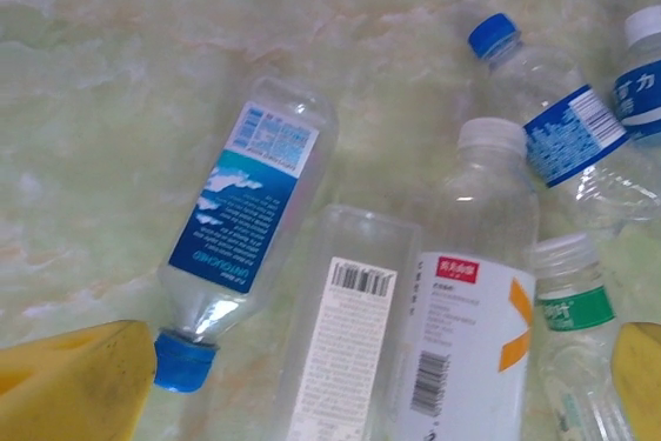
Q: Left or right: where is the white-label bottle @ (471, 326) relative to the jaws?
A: My answer: right.
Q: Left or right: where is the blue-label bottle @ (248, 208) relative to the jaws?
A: My answer: left.
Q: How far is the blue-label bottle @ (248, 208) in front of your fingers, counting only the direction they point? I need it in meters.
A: About 0.118 m.
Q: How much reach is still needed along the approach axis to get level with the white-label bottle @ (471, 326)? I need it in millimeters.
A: Looks like 89 mm.
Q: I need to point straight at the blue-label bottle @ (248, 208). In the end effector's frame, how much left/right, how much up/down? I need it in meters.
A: It's 0.066 m to the left and 0.053 m down.
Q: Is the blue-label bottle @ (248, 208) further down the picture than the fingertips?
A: No.
